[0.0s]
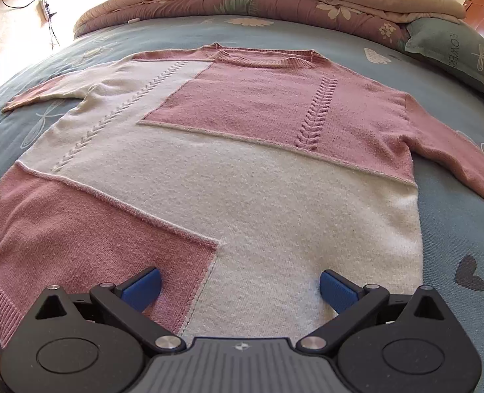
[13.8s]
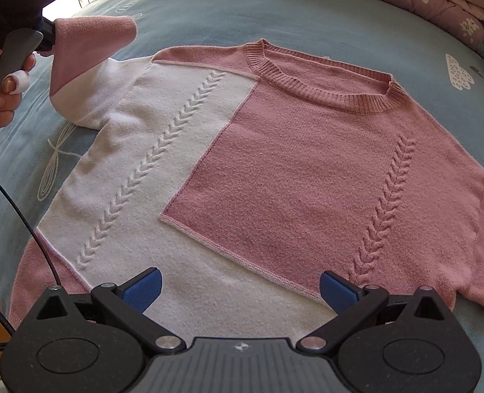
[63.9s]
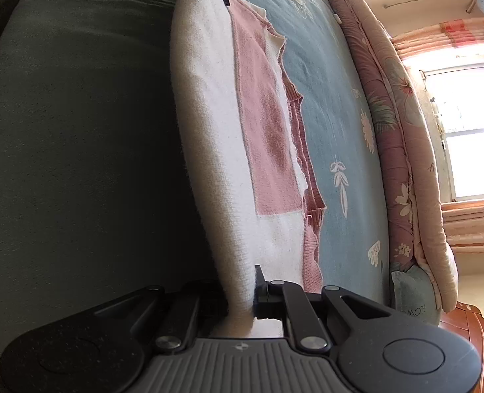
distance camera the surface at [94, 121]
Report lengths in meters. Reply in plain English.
Relative to the camera, the surface at [94, 121] sits at a depth of 0.149 meters.

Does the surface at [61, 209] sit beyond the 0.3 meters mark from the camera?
no

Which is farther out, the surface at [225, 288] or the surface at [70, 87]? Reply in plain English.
Of the pair the surface at [225, 288] and the surface at [70, 87], the one farther out is the surface at [70, 87].

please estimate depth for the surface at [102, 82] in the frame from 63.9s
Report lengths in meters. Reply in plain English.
From the lens, the surface at [102, 82] in the frame from 63.9s is about 0.154 meters away.

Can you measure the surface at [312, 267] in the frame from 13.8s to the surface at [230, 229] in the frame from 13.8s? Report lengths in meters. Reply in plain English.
The distance from the surface at [312, 267] in the frame from 13.8s to the surface at [230, 229] in the frame from 13.8s is 0.074 meters.

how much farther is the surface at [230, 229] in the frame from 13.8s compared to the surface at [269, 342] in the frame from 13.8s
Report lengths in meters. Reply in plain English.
The distance from the camera to the surface at [230, 229] in the frame from 13.8s minus the distance to the surface at [269, 342] in the frame from 13.8s comes out to 0.151 meters.

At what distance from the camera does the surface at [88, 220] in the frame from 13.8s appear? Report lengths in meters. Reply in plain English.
Along the camera's viewing axis, the surface at [88, 220] in the frame from 13.8s is 0.229 meters out.

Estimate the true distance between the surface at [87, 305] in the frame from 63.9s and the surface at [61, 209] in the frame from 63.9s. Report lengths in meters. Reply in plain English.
The surface at [87, 305] in the frame from 63.9s and the surface at [61, 209] in the frame from 63.9s sit about 0.067 meters from each other.

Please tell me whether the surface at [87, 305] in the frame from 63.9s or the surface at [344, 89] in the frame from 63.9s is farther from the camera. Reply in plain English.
When the surface at [87, 305] in the frame from 63.9s and the surface at [344, 89] in the frame from 63.9s are compared by camera distance, the farther is the surface at [344, 89] in the frame from 63.9s.

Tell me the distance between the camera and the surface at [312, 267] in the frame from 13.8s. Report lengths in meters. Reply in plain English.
From where the picture was taken, the surface at [312, 267] in the frame from 13.8s is about 0.184 meters away.

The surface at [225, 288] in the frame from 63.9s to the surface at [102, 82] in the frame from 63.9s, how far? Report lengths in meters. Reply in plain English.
Measured in 3D, the distance from the surface at [225, 288] in the frame from 63.9s to the surface at [102, 82] in the frame from 63.9s is 0.173 meters.

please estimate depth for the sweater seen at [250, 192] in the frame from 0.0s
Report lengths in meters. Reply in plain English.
Looking through the camera, the sweater seen at [250, 192] in the frame from 0.0s is about 0.182 meters away.

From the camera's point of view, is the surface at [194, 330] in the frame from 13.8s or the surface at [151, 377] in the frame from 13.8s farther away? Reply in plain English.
Between the surface at [151, 377] in the frame from 13.8s and the surface at [194, 330] in the frame from 13.8s, the more distant from the lens is the surface at [194, 330] in the frame from 13.8s.

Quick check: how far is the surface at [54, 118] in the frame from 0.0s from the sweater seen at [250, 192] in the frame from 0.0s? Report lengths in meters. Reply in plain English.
Going straight from the surface at [54, 118] in the frame from 0.0s to the sweater seen at [250, 192] in the frame from 0.0s covers 0.338 meters.

